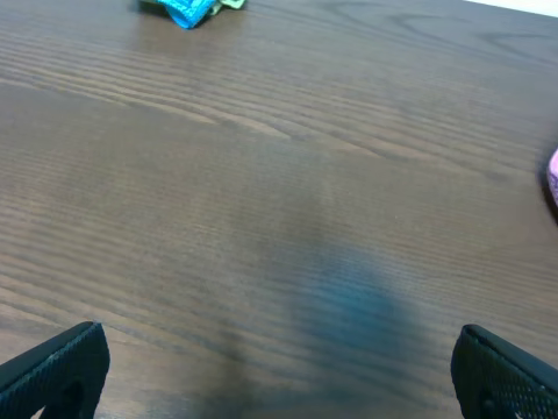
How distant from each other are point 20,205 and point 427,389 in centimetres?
26.6

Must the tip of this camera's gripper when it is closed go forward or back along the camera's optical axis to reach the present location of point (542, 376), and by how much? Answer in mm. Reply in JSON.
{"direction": "back", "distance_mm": 28}

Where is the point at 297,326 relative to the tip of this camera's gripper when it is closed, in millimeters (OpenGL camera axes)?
(11, -31, -116)

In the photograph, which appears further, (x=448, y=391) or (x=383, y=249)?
(x=383, y=249)

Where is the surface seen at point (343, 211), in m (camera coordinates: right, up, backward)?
(0.045, -0.001, -0.264)

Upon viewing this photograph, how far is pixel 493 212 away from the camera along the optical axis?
27.9 centimetres

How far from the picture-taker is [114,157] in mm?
272

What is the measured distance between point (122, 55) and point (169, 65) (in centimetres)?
4.6

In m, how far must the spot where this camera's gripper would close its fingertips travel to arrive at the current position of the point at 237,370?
0.111

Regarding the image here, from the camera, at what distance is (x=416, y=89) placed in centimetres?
36.7

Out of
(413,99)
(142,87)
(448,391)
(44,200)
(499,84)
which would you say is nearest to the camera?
(448,391)

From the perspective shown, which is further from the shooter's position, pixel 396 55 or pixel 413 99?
pixel 396 55

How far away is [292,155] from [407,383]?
0.570ft

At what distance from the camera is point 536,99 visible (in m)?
0.379

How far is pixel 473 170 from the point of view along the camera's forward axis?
30.5cm

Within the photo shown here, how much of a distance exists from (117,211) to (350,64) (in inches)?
10.51

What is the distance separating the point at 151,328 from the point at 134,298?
2.1 centimetres

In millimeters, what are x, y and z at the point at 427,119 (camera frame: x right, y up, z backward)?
(133, 81, -340)

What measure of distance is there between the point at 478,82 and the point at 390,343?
30.8cm

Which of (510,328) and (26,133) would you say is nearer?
(510,328)

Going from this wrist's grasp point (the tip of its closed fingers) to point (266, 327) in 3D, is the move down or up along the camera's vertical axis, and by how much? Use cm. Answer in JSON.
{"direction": "down", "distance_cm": 3.1}

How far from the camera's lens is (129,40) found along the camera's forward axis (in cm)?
36.7

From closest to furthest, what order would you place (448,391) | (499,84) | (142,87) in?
(448,391) < (142,87) < (499,84)

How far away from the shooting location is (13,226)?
9.06 inches

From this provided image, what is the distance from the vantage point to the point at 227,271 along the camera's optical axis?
22.7 centimetres

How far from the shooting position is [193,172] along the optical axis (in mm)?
272

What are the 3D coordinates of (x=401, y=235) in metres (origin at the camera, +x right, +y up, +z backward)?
(0.083, -0.018, -0.257)
